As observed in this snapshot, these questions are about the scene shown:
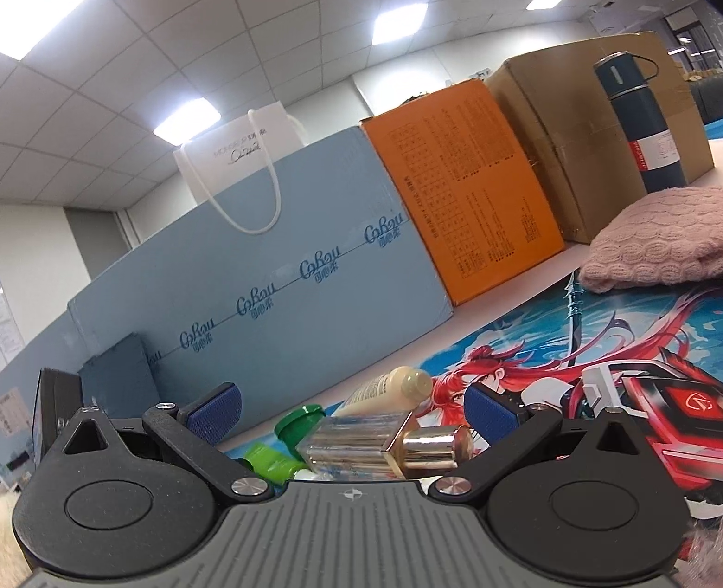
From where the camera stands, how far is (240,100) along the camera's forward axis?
116.13 inches

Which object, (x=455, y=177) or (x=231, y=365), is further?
(x=455, y=177)

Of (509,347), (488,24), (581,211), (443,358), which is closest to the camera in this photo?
(509,347)

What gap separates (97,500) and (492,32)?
538.5cm

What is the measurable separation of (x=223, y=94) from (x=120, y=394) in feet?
10.549

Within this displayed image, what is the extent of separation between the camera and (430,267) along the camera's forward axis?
0.421 metres

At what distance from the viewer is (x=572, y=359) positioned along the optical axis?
0.219 m

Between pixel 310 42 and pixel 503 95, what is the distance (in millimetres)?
2960

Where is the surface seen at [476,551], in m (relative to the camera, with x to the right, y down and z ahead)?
(0.018, 0.038, 0.039)

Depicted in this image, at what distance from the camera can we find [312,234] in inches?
15.41

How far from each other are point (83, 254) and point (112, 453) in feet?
12.196

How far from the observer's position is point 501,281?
452mm

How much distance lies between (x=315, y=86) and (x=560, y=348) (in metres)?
4.115

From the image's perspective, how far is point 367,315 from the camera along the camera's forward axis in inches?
16.24

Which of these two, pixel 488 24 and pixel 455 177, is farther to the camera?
pixel 488 24

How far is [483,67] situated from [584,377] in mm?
4781

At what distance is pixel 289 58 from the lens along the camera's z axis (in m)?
2.608

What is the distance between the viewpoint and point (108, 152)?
2.287 meters

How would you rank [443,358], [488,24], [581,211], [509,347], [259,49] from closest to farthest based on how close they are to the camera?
[509,347] < [443,358] < [581,211] < [259,49] < [488,24]

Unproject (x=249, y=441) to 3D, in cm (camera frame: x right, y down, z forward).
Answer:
(-13.2, 17.3, 36.8)

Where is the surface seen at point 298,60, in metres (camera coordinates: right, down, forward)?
(-0.579, -2.249, 2.739)

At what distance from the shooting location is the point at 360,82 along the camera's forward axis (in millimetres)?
3606
